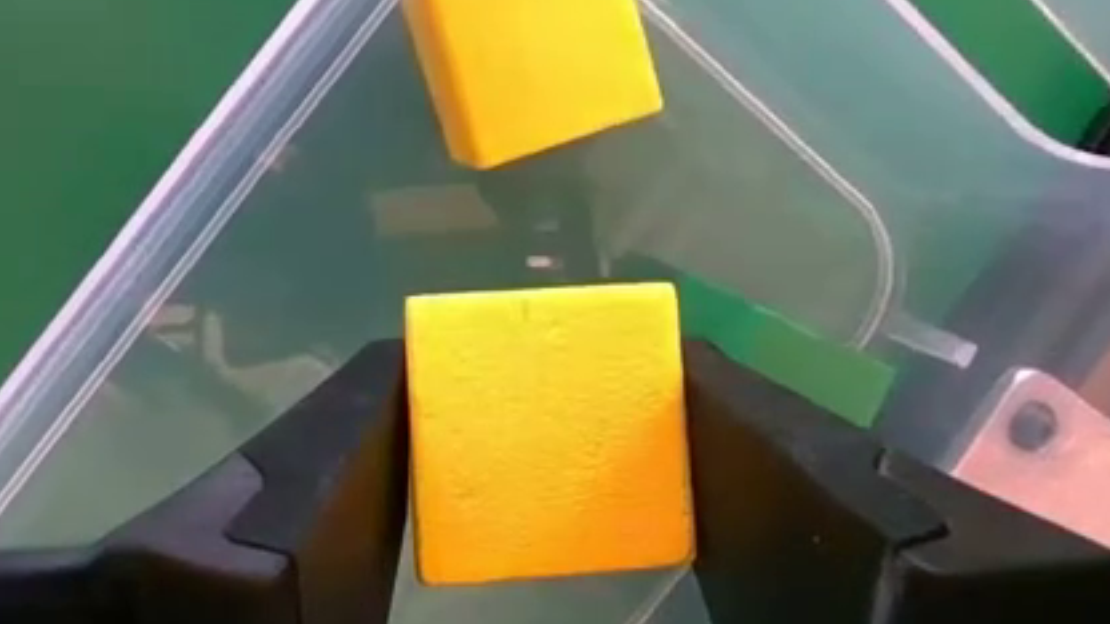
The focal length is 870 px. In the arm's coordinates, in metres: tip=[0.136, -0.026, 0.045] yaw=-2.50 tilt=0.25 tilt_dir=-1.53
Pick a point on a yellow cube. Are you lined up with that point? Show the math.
Yellow cube: at (545, 430)
Spot straight below the gripper: (547, 371)
Gap right in the picture ≈ -0.005 m
Gap up in the picture ≈ 0.000 m
Picture right, in the arm's axes = (cos(yaw), sin(yaw)) = (cos(-2.50), sin(-2.50)) = (-0.801, -0.598)
Picture up, in the arm's axes = (-sin(yaw), cos(yaw)) = (0.598, -0.801)
Move = gap right * picture right + gap up * picture up = -0.005 * (-0.801, -0.598) + 0.000 * (0.598, -0.801) = (0.004, 0.003) m
Target = tip + move = (0.136, -0.026) + (0.004, 0.003) = (0.140, -0.023) m
Distance to move = sqrt(0.004^2 + 0.003^2) = 0.005 m
Lined up (within 0.02 m)? 0.005 < 0.02, so yes
